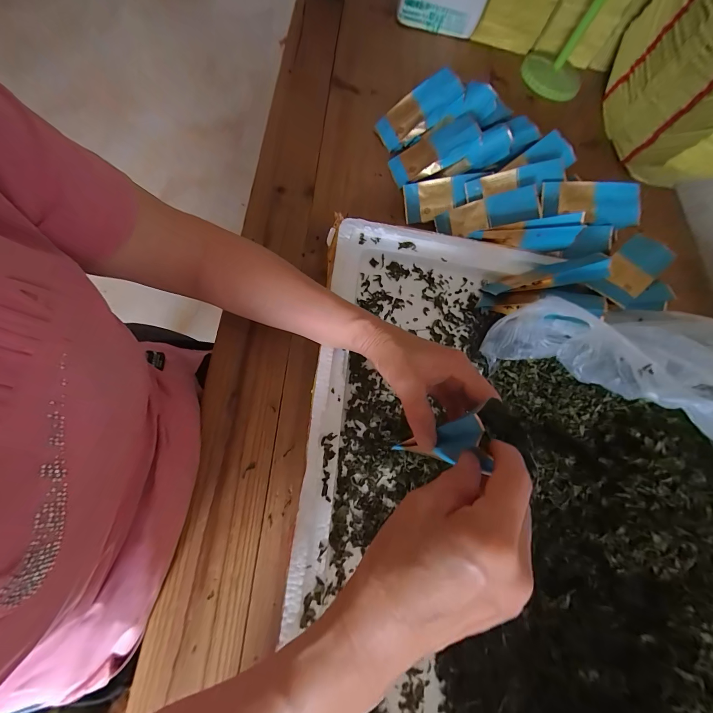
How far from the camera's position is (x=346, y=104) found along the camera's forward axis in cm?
48.3

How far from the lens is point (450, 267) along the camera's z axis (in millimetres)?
395

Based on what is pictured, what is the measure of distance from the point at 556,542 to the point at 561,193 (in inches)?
16.65

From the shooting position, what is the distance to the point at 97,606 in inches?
8.93

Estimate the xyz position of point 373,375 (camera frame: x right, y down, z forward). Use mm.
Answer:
(20, 22, 350)

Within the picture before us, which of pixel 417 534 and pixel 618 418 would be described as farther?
pixel 618 418

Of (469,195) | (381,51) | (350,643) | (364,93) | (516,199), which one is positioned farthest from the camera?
(381,51)

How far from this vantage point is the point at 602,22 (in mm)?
579

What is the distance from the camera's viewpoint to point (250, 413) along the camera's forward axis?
341 millimetres

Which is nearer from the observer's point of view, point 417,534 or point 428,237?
point 417,534

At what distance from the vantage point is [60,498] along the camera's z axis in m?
0.165

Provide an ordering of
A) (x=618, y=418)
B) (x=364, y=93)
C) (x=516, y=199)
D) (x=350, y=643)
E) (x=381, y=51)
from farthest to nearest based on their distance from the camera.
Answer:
(x=381, y=51)
(x=364, y=93)
(x=516, y=199)
(x=618, y=418)
(x=350, y=643)

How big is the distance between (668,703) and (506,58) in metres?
0.929

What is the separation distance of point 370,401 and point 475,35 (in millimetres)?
747

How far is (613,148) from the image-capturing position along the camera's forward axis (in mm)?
600

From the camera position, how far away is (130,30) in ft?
3.948

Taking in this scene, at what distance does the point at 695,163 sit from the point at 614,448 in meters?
0.511

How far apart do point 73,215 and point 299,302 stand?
164 mm

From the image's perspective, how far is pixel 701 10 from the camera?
1.505 feet

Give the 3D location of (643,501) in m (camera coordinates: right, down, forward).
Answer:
(0.252, 0.127, 0.271)

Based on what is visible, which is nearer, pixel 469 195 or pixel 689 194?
pixel 469 195

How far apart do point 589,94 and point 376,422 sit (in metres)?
0.786

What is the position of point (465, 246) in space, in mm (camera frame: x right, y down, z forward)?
(137, -139, 388)
